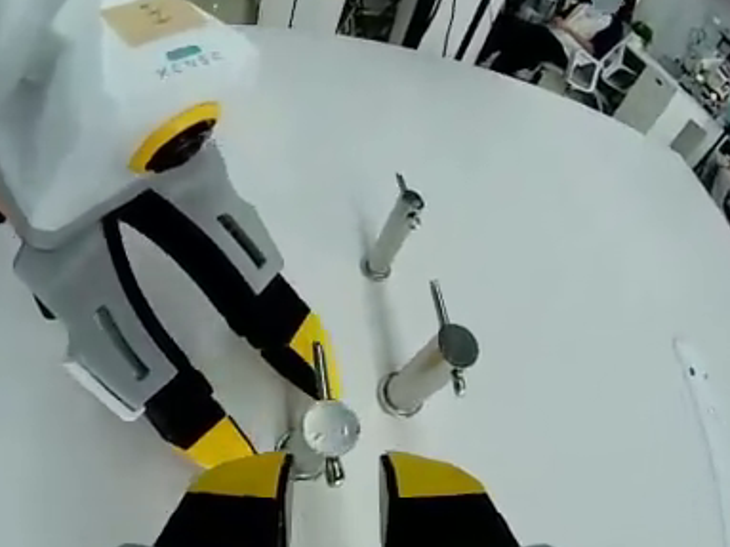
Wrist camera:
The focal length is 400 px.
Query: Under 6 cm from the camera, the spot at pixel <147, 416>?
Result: No
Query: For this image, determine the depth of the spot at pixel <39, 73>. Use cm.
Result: In camera coordinates, the spot at pixel <39, 73> has a depth of 5.7 cm.
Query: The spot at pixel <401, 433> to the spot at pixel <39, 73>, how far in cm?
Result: The spot at pixel <401, 433> and the spot at pixel <39, 73> sit about 20.7 cm from each other.
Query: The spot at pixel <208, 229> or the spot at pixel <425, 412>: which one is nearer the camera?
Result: Between the spot at pixel <208, 229> and the spot at pixel <425, 412>, the one closer to the camera is the spot at pixel <208, 229>.
